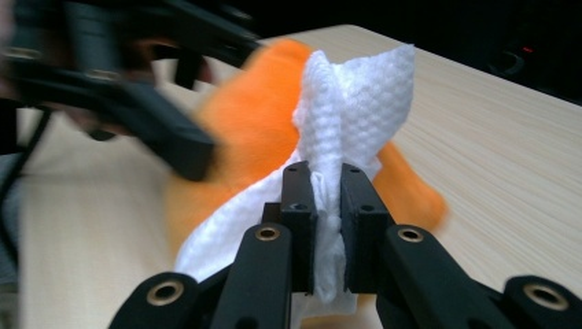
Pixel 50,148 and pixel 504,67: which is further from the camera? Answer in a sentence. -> Pixel 504,67, it's more distant.
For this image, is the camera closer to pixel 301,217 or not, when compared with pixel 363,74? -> Yes.
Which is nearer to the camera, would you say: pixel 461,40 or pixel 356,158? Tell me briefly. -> Pixel 356,158, it seems.
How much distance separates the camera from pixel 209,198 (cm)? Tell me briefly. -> 11.2 cm from the camera.
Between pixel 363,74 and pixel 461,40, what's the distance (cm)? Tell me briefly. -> Close to 159.1 cm.
